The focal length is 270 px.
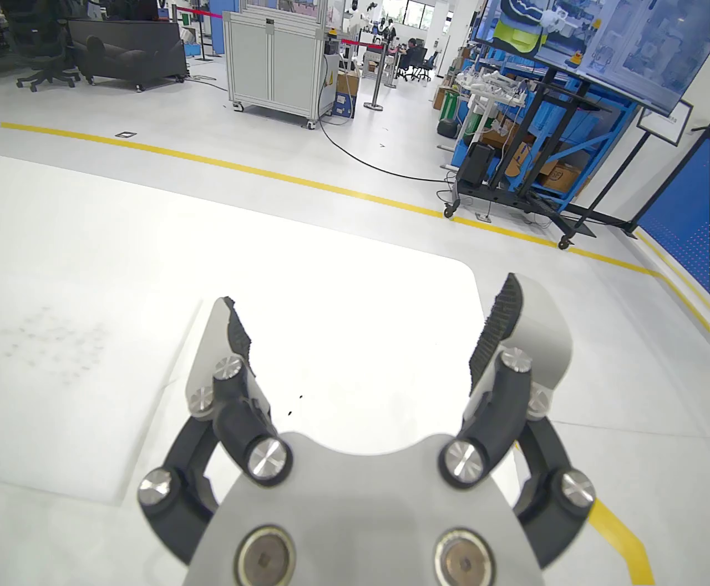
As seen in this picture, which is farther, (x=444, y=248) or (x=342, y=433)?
(x=444, y=248)

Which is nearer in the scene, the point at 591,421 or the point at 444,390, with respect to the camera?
the point at 444,390

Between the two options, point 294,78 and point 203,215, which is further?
point 294,78

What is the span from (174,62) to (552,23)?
3943mm

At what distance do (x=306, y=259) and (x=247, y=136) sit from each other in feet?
8.293

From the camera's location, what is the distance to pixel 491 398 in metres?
0.071

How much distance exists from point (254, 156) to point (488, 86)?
2128 millimetres

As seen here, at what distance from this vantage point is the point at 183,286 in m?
0.307

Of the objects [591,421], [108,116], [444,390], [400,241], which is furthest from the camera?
[108,116]

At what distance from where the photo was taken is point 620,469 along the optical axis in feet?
2.781

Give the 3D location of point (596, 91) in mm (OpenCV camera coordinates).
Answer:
(1780, -1372, 1792)

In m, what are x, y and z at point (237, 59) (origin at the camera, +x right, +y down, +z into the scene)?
(-1.171, -2.174, 2.520)

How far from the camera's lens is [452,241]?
1.742 meters

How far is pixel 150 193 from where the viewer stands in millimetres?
424

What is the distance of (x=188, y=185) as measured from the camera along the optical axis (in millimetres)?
1673

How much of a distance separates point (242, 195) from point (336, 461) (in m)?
1.896

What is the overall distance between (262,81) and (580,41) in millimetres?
2658

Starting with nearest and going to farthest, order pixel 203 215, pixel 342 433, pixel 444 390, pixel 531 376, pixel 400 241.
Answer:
pixel 531 376 → pixel 342 433 → pixel 444 390 → pixel 203 215 → pixel 400 241

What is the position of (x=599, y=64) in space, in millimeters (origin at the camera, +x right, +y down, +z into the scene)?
(1424, -1237, 1386)

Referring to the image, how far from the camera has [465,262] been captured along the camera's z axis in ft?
5.246

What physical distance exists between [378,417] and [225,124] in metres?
3.031

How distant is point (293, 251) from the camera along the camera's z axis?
0.383 metres

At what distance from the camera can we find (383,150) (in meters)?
2.736
